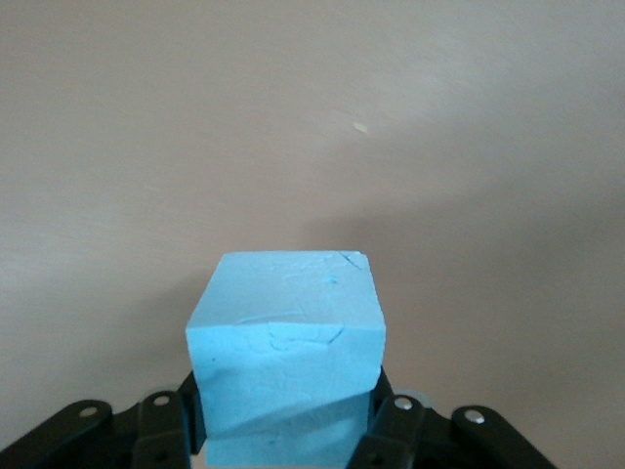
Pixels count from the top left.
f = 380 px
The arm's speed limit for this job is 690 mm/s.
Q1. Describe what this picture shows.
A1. A light blue block sits between the black fingers of a gripper, in front of a plain greyish-beige surface.

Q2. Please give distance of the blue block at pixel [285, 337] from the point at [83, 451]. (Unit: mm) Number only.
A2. 60

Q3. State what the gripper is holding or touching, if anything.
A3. It is holding a light blue block.

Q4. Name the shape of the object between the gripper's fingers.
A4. Roughly a cube

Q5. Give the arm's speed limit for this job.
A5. 690 mm/s

